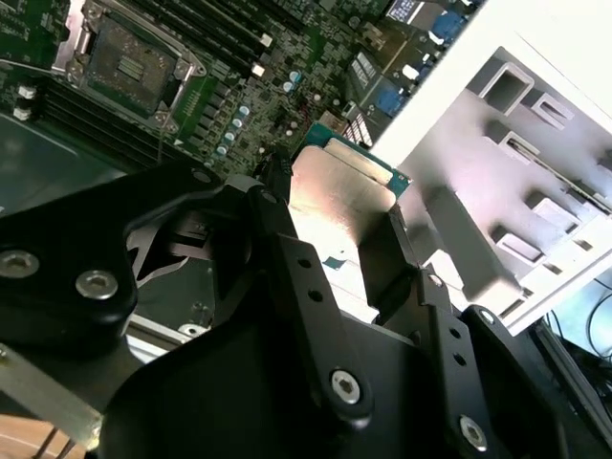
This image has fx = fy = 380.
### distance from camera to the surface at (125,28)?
281 millimeters or so.

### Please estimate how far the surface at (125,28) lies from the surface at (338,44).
Somewhere around 161 millimeters.

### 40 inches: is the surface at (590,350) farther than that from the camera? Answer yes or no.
Yes.

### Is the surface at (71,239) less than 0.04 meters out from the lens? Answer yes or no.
No.

